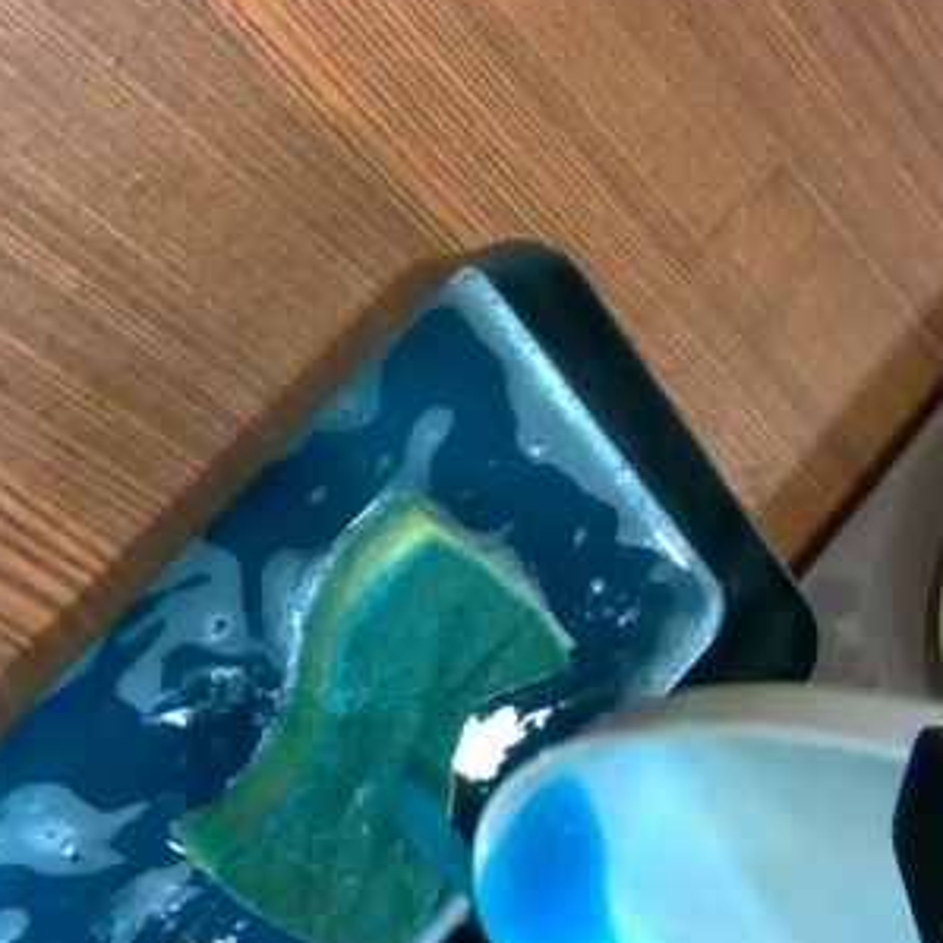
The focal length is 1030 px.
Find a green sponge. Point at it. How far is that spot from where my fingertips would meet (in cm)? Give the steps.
Where the fingertips would meet: at (380, 787), depth ≈ 9.5 cm
Green sponge: at (433, 632), depth ≈ 27.3 cm
Ahead = object depth − fingertip depth = 27.3 − 9.5 = 17.8 cm
Right of the fingertips ≈ 1.2 cm
Down from the fingertips ≈ 2.2 cm
Distance = √(ahead² + right² + down²) = √(17.8² + 1.2² + 2.2²) = 18.0 cm
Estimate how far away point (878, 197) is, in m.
0.342
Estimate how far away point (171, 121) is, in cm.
24.8
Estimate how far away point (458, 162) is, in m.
0.279
